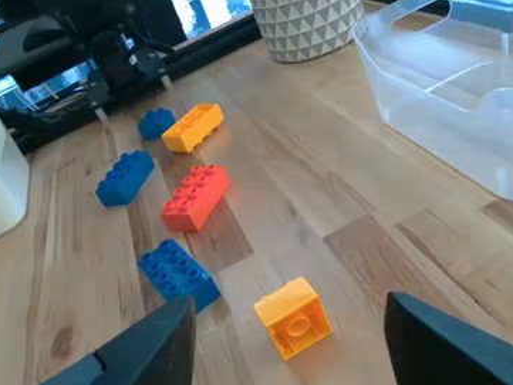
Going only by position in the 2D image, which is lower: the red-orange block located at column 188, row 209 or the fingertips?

The fingertips are lower in the 2D image.

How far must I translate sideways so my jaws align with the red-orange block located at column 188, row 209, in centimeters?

6.1 centimeters to the left, more or less.

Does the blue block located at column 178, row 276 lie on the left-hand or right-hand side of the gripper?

That's left.

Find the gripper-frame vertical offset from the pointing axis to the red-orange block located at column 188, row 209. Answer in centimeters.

It's 5.9 centimeters down in the gripper's frame.

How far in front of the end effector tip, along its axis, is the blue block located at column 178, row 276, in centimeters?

Something like 18.5 centimeters.

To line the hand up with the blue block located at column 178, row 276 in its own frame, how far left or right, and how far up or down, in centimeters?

Shift 6.0 centimeters to the left and 8.2 centimeters down.

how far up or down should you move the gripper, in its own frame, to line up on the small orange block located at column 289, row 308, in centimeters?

You'd move 6.8 centimeters down.

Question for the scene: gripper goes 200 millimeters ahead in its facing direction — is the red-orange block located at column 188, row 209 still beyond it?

Yes.

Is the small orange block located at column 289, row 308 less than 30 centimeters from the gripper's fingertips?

Yes.

